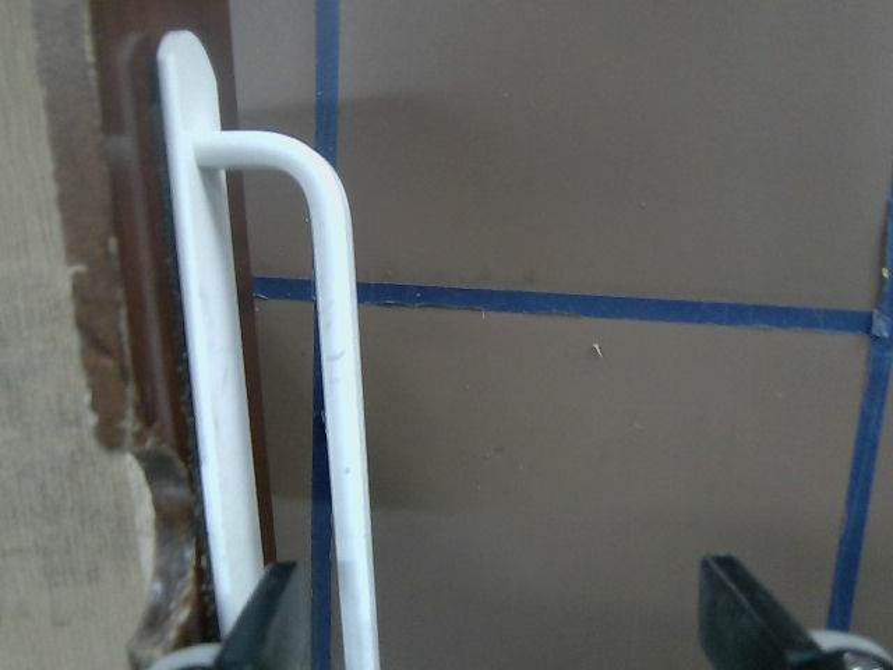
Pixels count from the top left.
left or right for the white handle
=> Left.
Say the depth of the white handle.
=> 16.9 centimeters.
